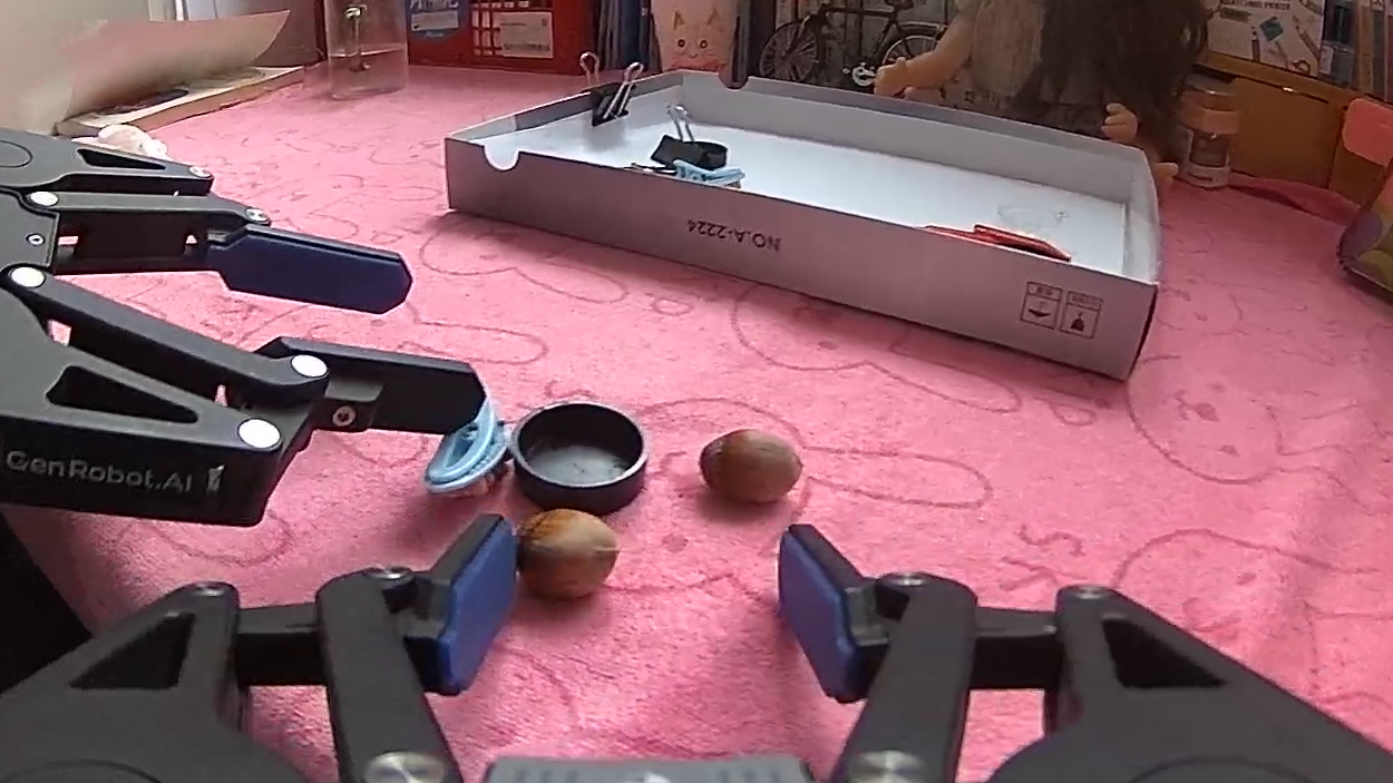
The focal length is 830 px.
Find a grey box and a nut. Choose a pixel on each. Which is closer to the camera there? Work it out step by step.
Grey box: pixel (804, 252), depth ≈ 29.3 cm
Nut: pixel (566, 553), depth ≈ 16.6 cm
Depths: 16.6 < 29.3
Closer: nut
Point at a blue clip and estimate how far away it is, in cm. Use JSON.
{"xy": [466, 458], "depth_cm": 19.3}
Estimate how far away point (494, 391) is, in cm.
24.4
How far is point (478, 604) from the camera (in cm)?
11.0
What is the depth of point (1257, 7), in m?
0.446
